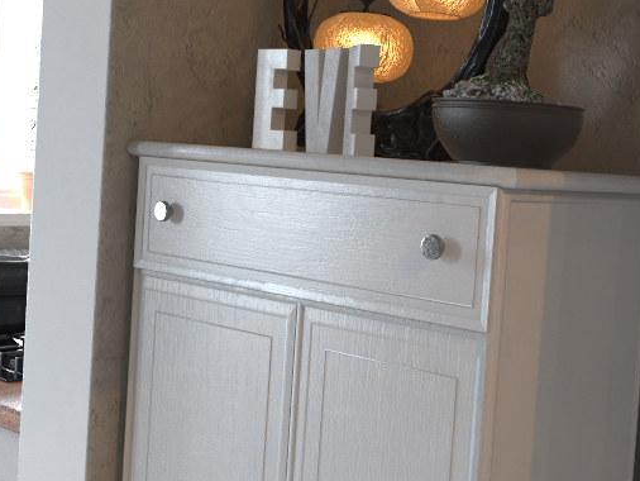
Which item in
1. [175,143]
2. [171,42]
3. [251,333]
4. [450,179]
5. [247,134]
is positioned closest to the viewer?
[450,179]

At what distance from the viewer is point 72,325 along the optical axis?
1647 mm

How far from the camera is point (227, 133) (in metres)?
1.74

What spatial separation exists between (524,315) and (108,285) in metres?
0.65

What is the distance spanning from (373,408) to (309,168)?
0.97 feet

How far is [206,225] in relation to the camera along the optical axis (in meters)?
1.50

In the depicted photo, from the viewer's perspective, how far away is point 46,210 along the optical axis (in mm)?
1692

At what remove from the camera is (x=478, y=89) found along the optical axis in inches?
52.4

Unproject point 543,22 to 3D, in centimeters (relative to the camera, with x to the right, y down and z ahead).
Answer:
(33, -32, 162)

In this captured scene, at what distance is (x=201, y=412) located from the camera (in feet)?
5.00

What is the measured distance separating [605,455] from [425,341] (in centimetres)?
31

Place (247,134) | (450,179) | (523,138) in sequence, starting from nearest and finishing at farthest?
1. (450,179)
2. (523,138)
3. (247,134)

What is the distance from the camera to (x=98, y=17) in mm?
1598

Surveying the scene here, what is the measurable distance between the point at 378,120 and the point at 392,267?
0.36 meters

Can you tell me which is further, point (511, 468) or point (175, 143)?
point (175, 143)

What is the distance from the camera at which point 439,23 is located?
1.76 metres

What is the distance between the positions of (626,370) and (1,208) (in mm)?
4717

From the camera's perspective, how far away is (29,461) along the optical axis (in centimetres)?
173

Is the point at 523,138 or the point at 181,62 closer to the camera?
the point at 523,138

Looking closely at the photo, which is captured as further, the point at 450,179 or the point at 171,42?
the point at 171,42

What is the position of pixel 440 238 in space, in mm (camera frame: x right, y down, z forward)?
(132, -2, 1214)

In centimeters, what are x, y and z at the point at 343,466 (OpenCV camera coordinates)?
(3, 27, 134)

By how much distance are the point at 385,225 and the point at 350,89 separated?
23 cm
